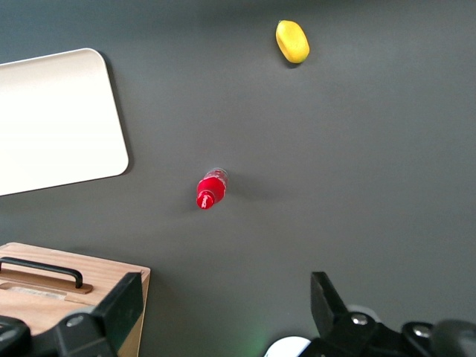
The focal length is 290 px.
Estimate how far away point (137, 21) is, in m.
0.579
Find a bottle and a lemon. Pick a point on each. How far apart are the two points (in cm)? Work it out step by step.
Bottle: pixel (209, 189), depth ≈ 49.4 cm
Lemon: pixel (293, 41), depth ≈ 53.7 cm
Difference in the image plane ≈ 31.7 cm
Depth difference = 53.7 − 49.4 = 4.3 cm
Total distance = √(difference in the image plane² + depth difference²) = √(31.7² + 4.3²) = 32.0 cm
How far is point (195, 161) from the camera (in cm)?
62.4
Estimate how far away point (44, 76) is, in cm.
59.3
